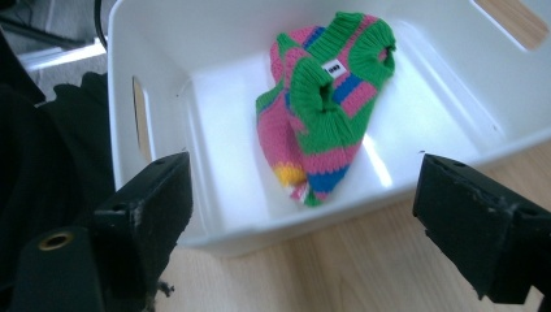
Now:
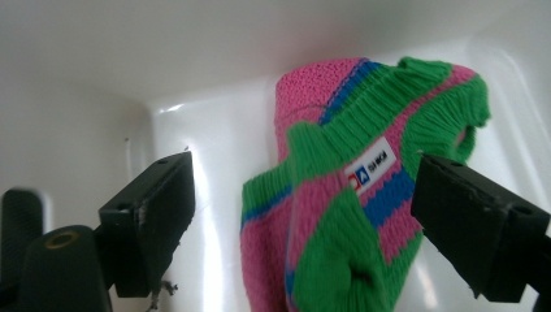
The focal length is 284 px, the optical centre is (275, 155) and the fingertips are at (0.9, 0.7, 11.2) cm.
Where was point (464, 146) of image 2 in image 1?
[388, 63]
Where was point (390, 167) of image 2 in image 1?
[343, 73]
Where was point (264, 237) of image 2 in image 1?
[270, 118]
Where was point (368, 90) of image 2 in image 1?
[322, 35]
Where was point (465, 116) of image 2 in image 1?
[381, 41]
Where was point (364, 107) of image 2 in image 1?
[321, 44]
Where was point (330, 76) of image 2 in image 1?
[300, 35]
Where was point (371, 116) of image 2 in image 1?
[326, 48]
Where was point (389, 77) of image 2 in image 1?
[331, 24]
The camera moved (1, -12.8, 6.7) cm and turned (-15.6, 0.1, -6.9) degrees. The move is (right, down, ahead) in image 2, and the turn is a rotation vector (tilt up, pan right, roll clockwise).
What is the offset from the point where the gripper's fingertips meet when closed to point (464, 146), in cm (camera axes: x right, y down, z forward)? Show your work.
Same point in image 1: (388, 63)
Lens distortion: small
Corrected for the turn = (388, 63) rotated by (15.6, -0.1, 6.9) degrees = (419, -16)
Disparity in y = -16 - 146 = -162 px
Pixels from centre = -16 - 155 = -171 px
Depth = (focal length * move down - pixels from centre * move ahead) / disparity = (284 * (-12.8) - (-171) * 6.7) / (-162) = (-3635.2 - (-1145.7)) / (-162) = -2489.5 / (-162) = 15.4 cm
Right of the camera: about 10.4 cm
Down from the camera: about -0.5 cm
Offset = (right, down, depth) - fingertips = (10.4, -0.5, 15.4) - (0.9, 0.7, 11.2) = (9.5, -1.2, 4.2) cm
Between the fingers? no
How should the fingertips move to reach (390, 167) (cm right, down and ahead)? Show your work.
Same point in image 1: (343, 73)
Lens distortion: small
Corrected for the turn = (343, 73) rotated by (15.6, -0.1, 6.9) degrees = (366, -10)
Disparity in y = -10 - 167 = -177 px
Pixels from centre = -10 - 155 = -165 px
Depth = (focal length * move down - pixels from centre * move ahead) / disparity = (284 * (-12.8) - (-165) * 6.7) / (-177) = (-3635.2 - (-1105.5)) / (-177) = -2529.7 / (-177) = 14.3 cm
Right of the camera = (x - centre x) * depth / focal length = (390 - 275) * 14.3 / 284 = 5.8 cm
Down from the camera = (y - centre y) * depth / focal length = (167 - 155) * 14.3 / 284 = 0.6 cm
Offset = (right, down, depth) - fingertips = (5.8, 0.6, 14.3) - (0.9, 0.7, 11.2) = (4.9, -0.1, 3.1) cm
Between the fingers? no
